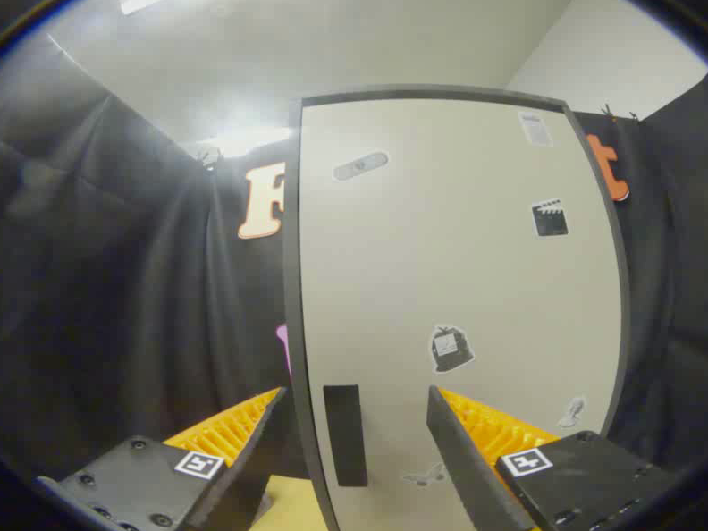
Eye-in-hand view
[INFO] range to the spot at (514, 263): 0.227 metres
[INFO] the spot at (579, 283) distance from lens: 0.215 metres
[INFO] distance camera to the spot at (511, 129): 0.253 metres
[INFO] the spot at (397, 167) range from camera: 0.257 metres
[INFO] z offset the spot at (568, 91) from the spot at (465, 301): 0.708 metres
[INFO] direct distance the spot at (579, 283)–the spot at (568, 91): 1.578 metres
